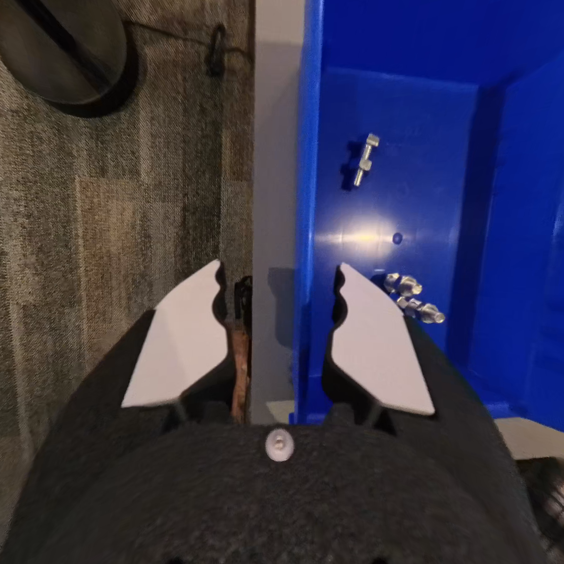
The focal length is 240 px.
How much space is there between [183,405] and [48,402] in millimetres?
1326

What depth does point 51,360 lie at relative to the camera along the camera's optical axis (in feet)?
2.991

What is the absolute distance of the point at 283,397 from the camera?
0.744 ft

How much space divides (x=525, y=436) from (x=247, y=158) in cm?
97.1

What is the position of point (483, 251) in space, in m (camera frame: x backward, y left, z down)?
(-0.228, -0.194, -0.029)

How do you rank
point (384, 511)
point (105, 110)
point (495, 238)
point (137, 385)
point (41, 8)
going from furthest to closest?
1. point (105, 110)
2. point (41, 8)
3. point (495, 238)
4. point (137, 385)
5. point (384, 511)

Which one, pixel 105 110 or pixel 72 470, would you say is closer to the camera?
pixel 72 470

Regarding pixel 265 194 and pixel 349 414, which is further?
pixel 265 194

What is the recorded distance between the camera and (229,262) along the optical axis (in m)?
0.925

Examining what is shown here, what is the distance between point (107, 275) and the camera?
0.890 meters

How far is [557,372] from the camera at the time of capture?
0.587 feet

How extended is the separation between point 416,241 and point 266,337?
164 mm

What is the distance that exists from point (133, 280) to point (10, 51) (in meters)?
0.752

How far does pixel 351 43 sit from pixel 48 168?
1.106 meters

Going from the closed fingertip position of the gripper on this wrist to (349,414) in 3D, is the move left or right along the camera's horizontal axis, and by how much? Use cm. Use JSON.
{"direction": "right", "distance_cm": 1.7}

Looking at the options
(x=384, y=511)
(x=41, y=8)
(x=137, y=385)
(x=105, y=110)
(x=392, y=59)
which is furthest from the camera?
(x=105, y=110)

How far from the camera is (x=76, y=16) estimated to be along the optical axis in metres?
0.709

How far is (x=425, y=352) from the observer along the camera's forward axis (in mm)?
75

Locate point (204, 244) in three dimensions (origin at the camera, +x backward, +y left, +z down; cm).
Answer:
(-90.6, 29.9, -14.5)

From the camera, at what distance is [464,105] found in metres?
0.206

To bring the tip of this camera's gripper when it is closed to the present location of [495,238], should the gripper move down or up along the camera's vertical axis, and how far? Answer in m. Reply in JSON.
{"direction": "up", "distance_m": 0.030}

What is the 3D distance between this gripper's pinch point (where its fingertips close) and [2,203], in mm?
1214

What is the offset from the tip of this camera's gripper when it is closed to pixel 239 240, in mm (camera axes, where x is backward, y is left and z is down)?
(-774, 164, -151)

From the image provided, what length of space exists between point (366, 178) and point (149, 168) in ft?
2.978

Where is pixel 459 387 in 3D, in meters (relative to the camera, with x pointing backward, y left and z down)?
(-0.066, -0.049, 0.029)

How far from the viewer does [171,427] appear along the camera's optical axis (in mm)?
59
